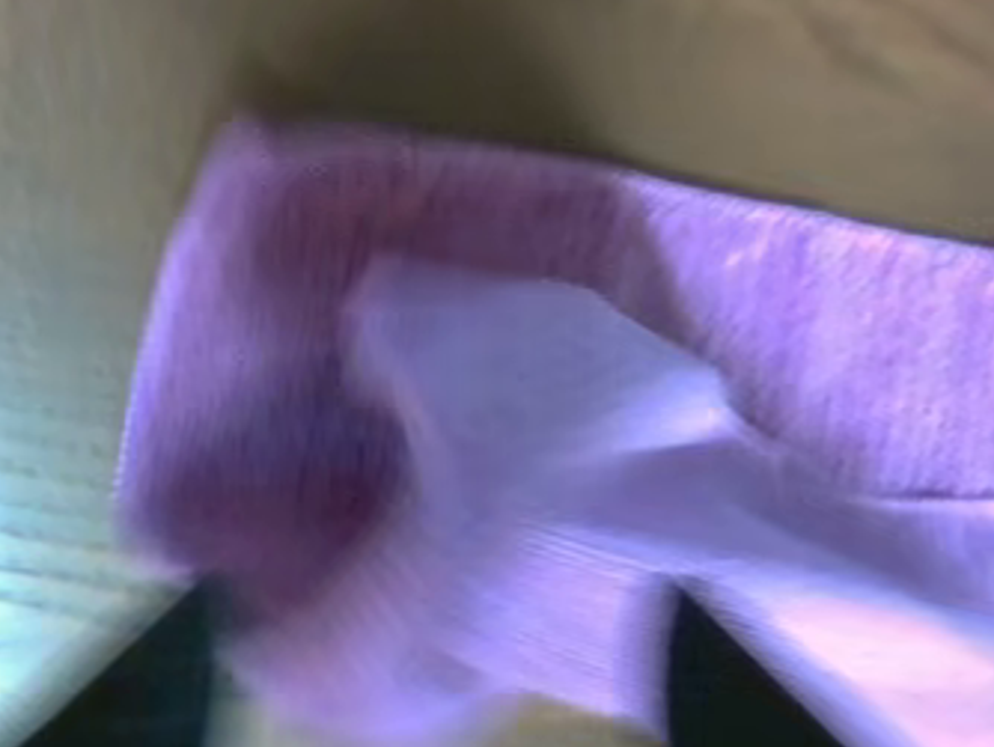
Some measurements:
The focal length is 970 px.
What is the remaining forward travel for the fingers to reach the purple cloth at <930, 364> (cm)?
Approximately 17.9 centimeters
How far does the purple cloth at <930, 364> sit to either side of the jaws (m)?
0.151 meters right
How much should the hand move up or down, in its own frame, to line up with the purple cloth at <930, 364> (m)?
0.078 meters down
